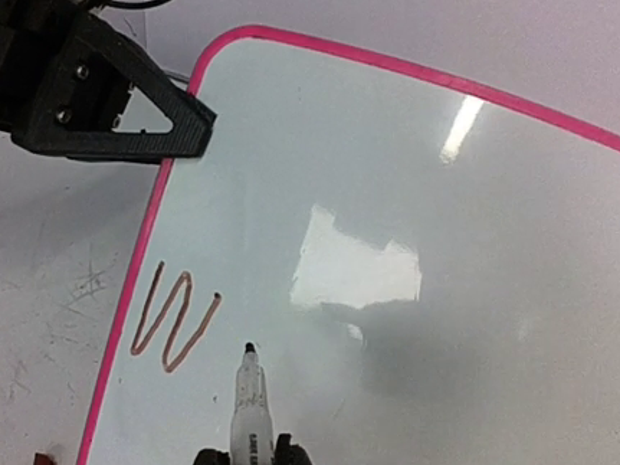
The distance between the lens and the marker at (x=248, y=395) is twelve centimetres.
distance from the marker at (x=248, y=395) to the spot at (x=501, y=290) is roughly eleven centimetres
The real-world distance between the spot at (x=558, y=248) and the spot at (x=117, y=205) is approximately forty-six centimetres.
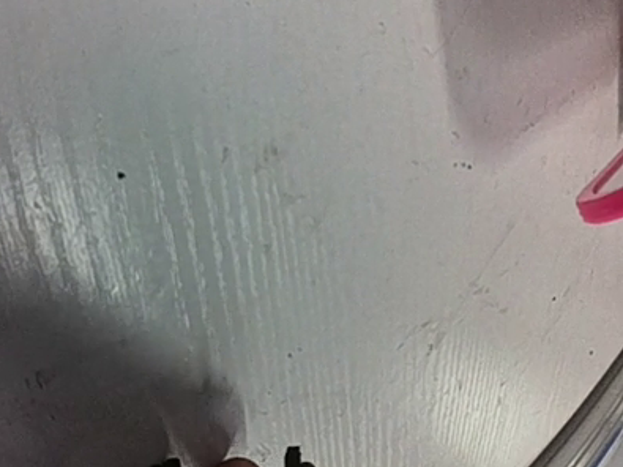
The distance between the lens and the spot at (x=309, y=122) is nine centimetres.
distance from the spot at (x=141, y=291) to the spot at (x=309, y=122) is roughly four centimetres
The real-world distance between the spot at (x=305, y=447) and the spot at (x=30, y=85) is approximately ten centimetres.
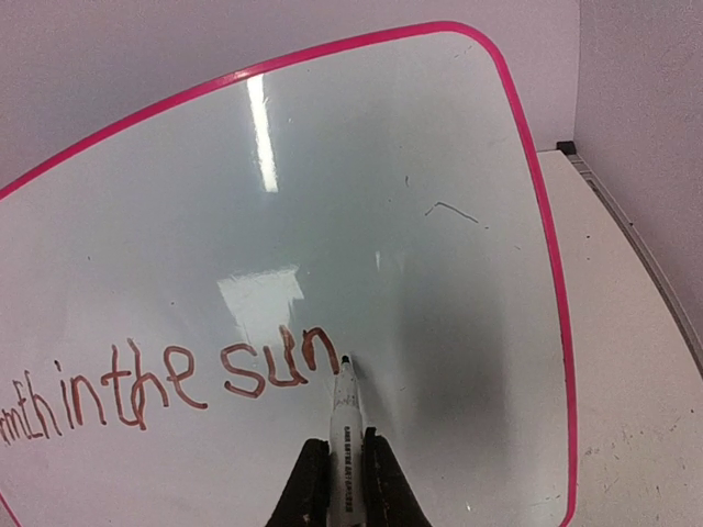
The distance between the lens and the white marker at (x=347, y=423) is nine centimetres.
distance from the spot at (x=312, y=30) to the white marker at (x=347, y=423) is roughly fifty centimetres
The real-world distance between the spot at (x=533, y=219) and the spot at (x=211, y=266) is approximately fourteen centimetres.
